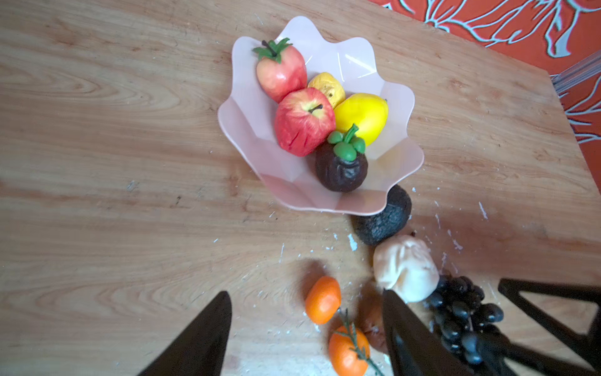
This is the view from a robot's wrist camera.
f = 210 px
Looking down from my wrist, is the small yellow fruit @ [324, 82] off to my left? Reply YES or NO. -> NO
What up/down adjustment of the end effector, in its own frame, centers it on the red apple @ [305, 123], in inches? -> The TCP, moving up or down in the tool frame to center on the red apple @ [305, 123], needs to go 1.5 in up.
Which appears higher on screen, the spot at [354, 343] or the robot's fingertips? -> In the image, the robot's fingertips appear higher than the spot at [354, 343].
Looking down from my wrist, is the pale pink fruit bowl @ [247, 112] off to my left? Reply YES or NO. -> YES
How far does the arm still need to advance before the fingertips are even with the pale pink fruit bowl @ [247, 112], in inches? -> Estimated 7.5 in.
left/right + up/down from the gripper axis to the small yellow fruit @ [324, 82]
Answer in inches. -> It's 1.0 in right and 2.8 in up in the gripper's frame.
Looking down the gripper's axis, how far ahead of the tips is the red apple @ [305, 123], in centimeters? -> 16.7 cm ahead.
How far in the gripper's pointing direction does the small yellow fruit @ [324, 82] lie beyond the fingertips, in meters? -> Looks like 0.232 m.
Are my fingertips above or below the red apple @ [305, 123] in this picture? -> In the picture, the fingertips are below the red apple @ [305, 123].
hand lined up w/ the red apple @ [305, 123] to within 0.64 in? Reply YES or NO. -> NO
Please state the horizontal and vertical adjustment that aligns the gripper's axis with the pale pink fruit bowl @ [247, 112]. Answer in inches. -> Go 2.6 in left and 1.7 in up.
